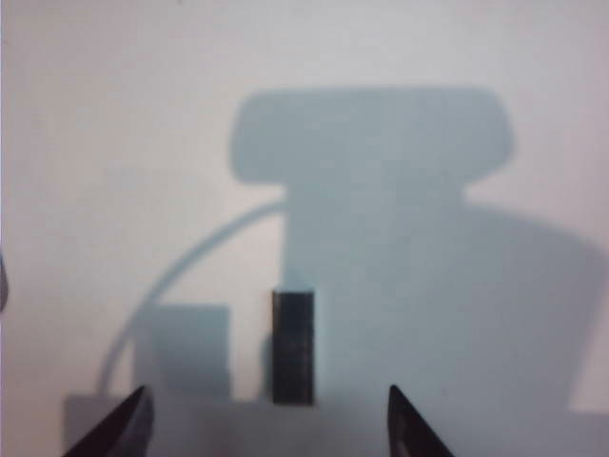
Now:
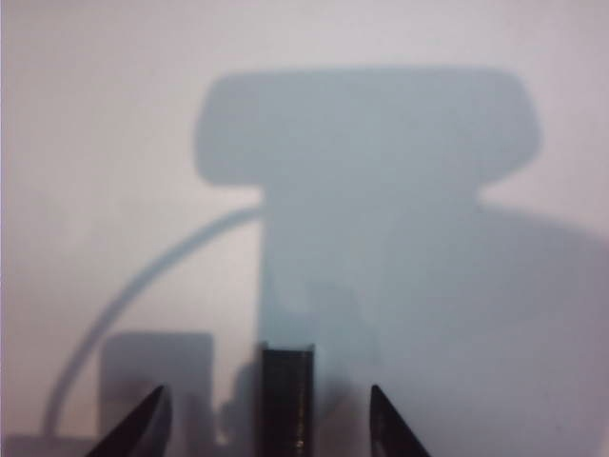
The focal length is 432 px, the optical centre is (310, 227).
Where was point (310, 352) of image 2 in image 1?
[311, 293]
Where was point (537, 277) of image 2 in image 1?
[490, 227]
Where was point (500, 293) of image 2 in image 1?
[460, 241]
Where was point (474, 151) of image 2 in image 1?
[437, 126]
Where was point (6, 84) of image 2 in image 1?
[53, 78]
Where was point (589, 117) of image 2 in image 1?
[529, 96]
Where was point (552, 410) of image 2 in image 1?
[507, 337]
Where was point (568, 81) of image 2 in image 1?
[511, 67]
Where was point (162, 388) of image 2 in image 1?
on the gripper
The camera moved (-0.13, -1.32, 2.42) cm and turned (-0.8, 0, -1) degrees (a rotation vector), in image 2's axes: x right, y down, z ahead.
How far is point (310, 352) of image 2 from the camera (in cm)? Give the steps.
Match in image 1: (311, 293)
Lens distortion: small
With the camera's turn undone = (311, 293) rotated by (0.8, 0, 1) degrees = (310, 287)
Parallax in y = 287 - 352 = -65 px
Pixels from centre = 287 - 227 = 60 px
Depth = (focal length * move down - pixels from centre * move ahead) / parallax = (432 * (-1.32) - 60 * 2.42) / (-65) = (-570.24 - 145.2) / (-65) = -715.44 / (-65) = 11.0 cm
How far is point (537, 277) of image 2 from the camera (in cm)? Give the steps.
Match in image 1: (490, 227)
Lens distortion: small
With the camera's turn undone = (490, 227) rotated by (0.8, 0, 1) degrees = (490, 224)
Parallax in y = 224 - 277 = -53 px
Pixels from centre = 224 - 227 = -3 px
Depth = (focal length * move down - pixels from centre * move ahead) / parallax = (432 * (-1.32) - (-3) * 2.42) / (-53) = (-570.24 - (-7.26)) / (-53) = -562.98 / (-53) = 10.6 cm
